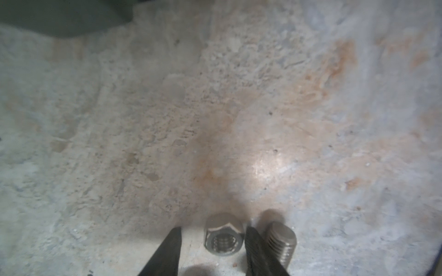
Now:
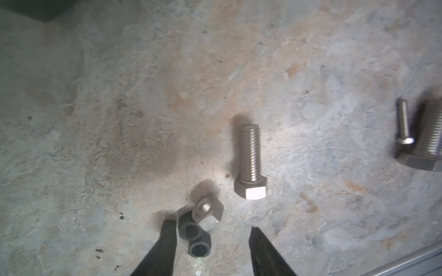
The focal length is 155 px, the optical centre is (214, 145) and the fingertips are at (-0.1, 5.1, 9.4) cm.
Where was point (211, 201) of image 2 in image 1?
out of view
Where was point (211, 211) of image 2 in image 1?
out of view
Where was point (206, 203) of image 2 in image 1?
out of view
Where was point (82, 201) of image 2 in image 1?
[43, 248]
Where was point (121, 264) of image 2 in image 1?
out of view
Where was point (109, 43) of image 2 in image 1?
[142, 86]
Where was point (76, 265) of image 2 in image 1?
out of view
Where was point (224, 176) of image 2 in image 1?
[231, 264]
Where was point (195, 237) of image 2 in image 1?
out of view
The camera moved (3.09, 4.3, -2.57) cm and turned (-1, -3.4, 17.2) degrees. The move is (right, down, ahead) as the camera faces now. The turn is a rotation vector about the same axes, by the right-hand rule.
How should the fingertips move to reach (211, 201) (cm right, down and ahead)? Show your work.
Match in image 1: out of view, so can't triangulate
Depth ≈ 13.5 cm
Right of the camera ≈ -0.2 cm
Down from the camera ≈ 4.5 cm
From the fingertips = (right, down, depth) - fingertips = (-0.2, 4.5, 13.5) - (-0.1, 5.1, 9.4) = (-0.1, -0.6, 4.1) cm
Between the fingers? no
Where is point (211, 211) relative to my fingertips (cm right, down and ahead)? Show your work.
Match in image 1: out of view, so can't triangulate
Depth ≈ 12.9 cm
Right of the camera ≈ -0.2 cm
Down from the camera ≈ 5.1 cm
From the fingertips = (right, down, depth) - fingertips = (-0.2, 5.1, 12.9) - (-0.1, 5.1, 9.4) = (-0.1, 0.0, 3.5) cm
Between the fingers? no
